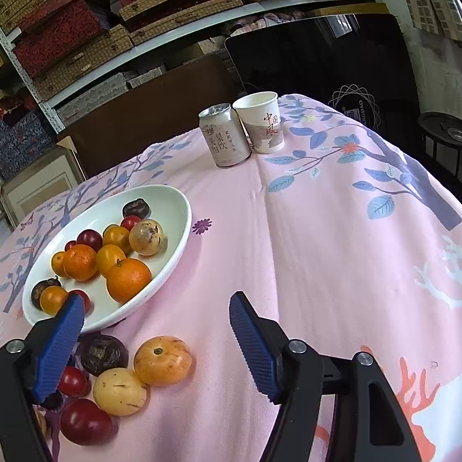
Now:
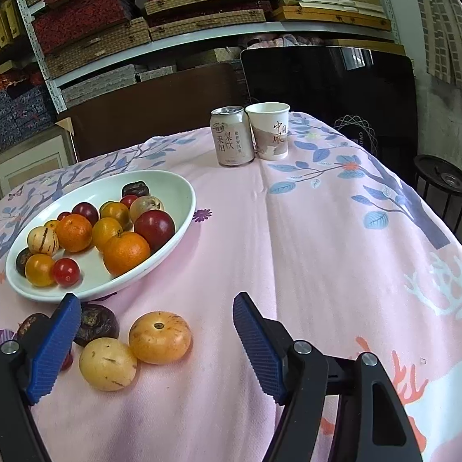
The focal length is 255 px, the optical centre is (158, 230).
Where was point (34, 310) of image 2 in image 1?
hidden
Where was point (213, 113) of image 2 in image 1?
[200, 116]
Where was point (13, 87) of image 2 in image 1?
[8, 115]
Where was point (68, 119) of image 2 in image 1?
[68, 138]
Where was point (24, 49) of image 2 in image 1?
[12, 76]
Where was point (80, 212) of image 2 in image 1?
[84, 241]
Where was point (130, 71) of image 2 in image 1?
[120, 79]
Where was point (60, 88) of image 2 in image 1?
[54, 108]
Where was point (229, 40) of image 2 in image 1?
[211, 30]
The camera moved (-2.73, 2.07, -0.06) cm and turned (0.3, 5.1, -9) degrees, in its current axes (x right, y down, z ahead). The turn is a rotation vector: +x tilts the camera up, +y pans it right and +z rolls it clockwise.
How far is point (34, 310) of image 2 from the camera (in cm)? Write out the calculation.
Match in image 1: hidden, so can't triangulate
Depth by eye ~ 25.1 cm
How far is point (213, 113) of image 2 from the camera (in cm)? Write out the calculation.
Match in image 1: (200, 116)
Lens distortion: too large to triangulate
Depth by eye ~ 36.2 cm
